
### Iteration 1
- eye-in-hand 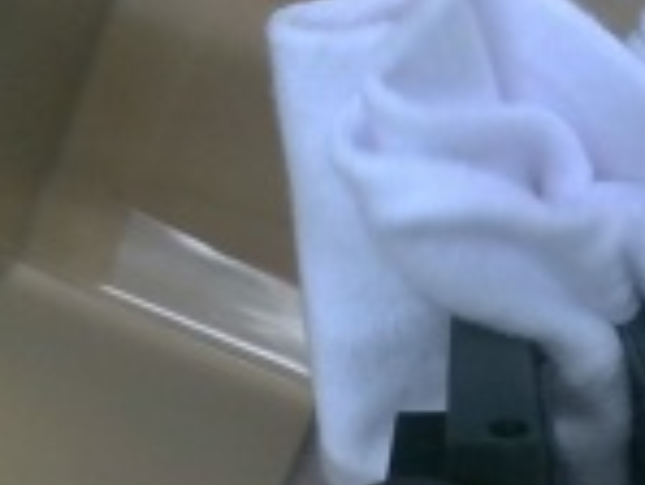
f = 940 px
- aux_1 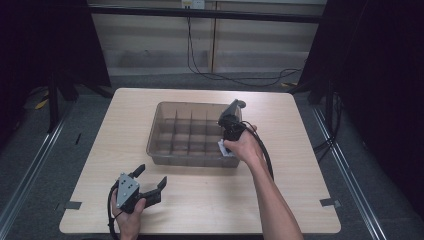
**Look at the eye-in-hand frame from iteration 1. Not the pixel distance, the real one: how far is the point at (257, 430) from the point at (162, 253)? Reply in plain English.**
The actual distance between the point at (257, 430) and the point at (162, 253) is close to 3.4 cm.


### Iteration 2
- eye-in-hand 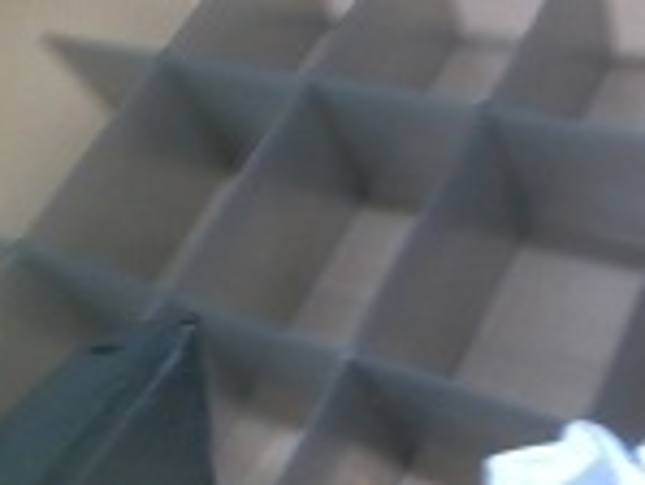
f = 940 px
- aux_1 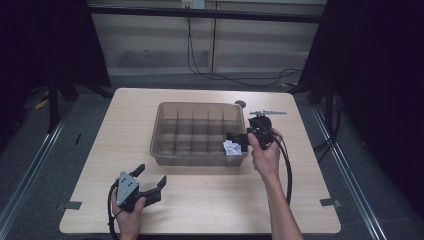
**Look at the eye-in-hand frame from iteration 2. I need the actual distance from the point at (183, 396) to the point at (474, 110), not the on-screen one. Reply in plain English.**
The 3D distance between the point at (183, 396) and the point at (474, 110) comes to 16.4 cm.

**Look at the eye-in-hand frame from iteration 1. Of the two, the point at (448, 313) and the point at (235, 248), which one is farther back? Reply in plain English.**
Seen from the camera, of the point at (448, 313) and the point at (235, 248) the further one is the point at (235, 248).

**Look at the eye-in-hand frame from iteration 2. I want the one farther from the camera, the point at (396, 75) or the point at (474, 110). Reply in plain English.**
Of the pair the point at (396, 75) and the point at (474, 110), the one farther out is the point at (396, 75).

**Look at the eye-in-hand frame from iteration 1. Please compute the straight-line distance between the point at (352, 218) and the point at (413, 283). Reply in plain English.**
The 3D distance between the point at (352, 218) and the point at (413, 283) comes to 1.0 cm.

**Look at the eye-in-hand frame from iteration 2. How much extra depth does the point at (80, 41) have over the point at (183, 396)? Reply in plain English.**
Measured from the camera, the point at (80, 41) sits behind the point at (183, 396) by 23.7 cm.

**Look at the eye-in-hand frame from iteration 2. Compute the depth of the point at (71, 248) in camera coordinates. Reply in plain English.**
The picture puts the point at (71, 248) at a depth of 30.1 cm.

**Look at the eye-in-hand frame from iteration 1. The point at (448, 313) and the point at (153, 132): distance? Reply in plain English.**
From the point at (448, 313) to the point at (153, 132) it is 8.4 cm.

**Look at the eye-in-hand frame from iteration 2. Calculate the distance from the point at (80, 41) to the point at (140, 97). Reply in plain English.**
Between the point at (80, 41) and the point at (140, 97), the distance is 3.5 cm.

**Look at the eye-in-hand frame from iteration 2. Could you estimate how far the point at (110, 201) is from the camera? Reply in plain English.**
The distance between the lens and the point at (110, 201) is 31.1 cm.

